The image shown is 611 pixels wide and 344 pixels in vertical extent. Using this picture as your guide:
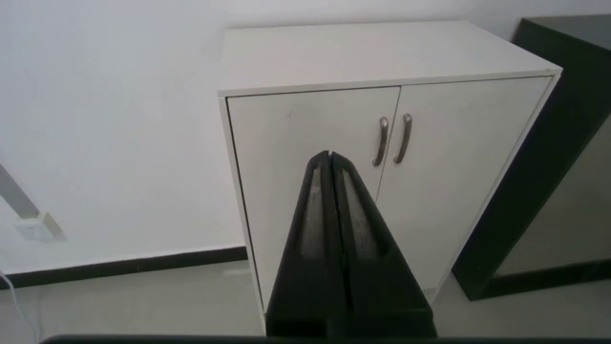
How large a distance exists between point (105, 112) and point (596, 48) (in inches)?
35.70

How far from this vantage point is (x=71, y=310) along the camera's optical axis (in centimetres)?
89.4

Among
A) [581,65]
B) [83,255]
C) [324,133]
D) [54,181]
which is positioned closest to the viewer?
[324,133]

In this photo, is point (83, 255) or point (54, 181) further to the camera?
point (83, 255)

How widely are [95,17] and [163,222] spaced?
1.703 ft

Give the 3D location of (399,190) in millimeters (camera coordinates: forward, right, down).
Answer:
(543, 163, 24)

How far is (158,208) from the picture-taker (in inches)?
32.54

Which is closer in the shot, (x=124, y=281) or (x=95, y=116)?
(x=95, y=116)

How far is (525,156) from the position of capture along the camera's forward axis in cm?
68.2

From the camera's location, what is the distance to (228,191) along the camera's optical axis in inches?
32.38

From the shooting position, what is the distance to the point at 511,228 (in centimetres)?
74.6

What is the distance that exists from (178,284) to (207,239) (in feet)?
0.554

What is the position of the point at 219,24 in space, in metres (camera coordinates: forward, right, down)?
(0.570, -0.157, -0.278)

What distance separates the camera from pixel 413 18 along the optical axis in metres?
0.620

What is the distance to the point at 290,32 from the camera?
54.7 cm

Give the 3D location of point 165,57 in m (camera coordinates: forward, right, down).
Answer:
(0.591, -0.264, -0.225)

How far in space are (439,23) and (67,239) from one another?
104.8 centimetres

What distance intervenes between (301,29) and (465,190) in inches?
16.64

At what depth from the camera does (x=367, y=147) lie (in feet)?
1.519

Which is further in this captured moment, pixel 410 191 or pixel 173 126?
pixel 173 126

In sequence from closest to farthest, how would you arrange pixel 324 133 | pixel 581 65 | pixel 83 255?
1. pixel 324 133
2. pixel 581 65
3. pixel 83 255

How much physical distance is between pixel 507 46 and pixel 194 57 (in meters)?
0.552

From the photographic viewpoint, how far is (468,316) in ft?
3.021
